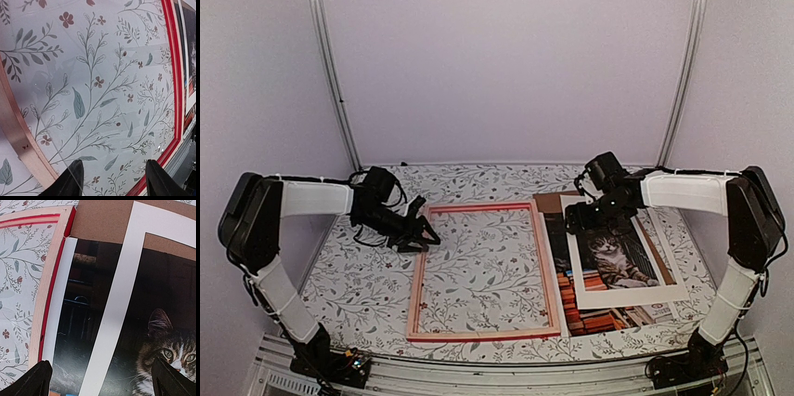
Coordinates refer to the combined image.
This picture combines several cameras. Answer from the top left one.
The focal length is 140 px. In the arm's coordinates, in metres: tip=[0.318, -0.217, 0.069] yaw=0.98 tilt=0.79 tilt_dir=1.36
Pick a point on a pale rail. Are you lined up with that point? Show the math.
Pale rail: at (5, 110)
Spot straight below the gripper: (71, 134)
Error right in the image ≈ -0.062 m
Error up in the image ≈ 0.043 m
Image right, in the arm's axes = (cos(yaw), sin(yaw)) = (cos(0.98), sin(0.98)) = (0.557, 0.830)
Image up, in the arm's axes = (-sin(yaw), cos(yaw)) = (-0.830, 0.557)
Move = error right × image right + error up × image up = -0.062 × (0.557, 0.830) + 0.043 × (-0.830, 0.557) = (-0.070, -0.028) m
New position = tip + move = (0.318, -0.217) + (-0.070, -0.028) = (0.248, -0.245) m
Length of the move = √((-0.070)² + (-0.028)²) = 0.075 m
Lined up (within 0.02 m)? 0.075 ≥ 0.02, so no
